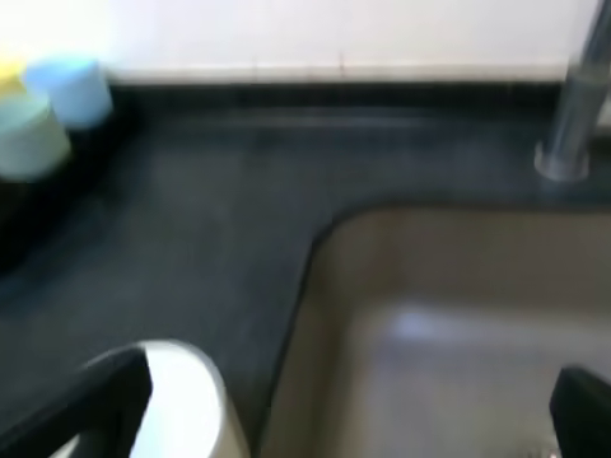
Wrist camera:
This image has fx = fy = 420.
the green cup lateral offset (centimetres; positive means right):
-29.4
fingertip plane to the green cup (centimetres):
27.7
